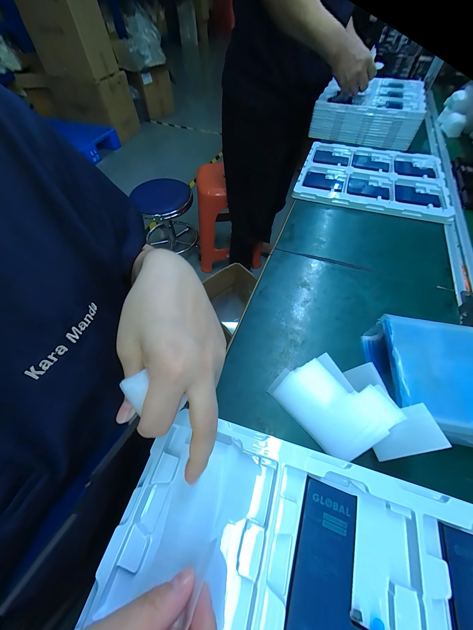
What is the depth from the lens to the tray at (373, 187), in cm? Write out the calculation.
Opposite edges: (294, 185), (454, 211)
Physical size across the view ≈ 39.7 cm
Size in the image = √((454 − 294)² + (211 − 185)²) = 162 px
Focal length ≈ 220 px
Depth = focal length × physical size / size in the image = 220 × 39.7 / 162 = 53.9 cm
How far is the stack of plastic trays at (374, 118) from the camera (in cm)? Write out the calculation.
Opposite edges: (314, 107), (424, 117)
Physical size across the view ≈ 33.8 cm
Size in the image = √((424 − 314)² + (117 − 107)²) = 110 px
Depth = focal length × physical size / size in the image = 220 × 33.8 / 110 = 67.6 cm
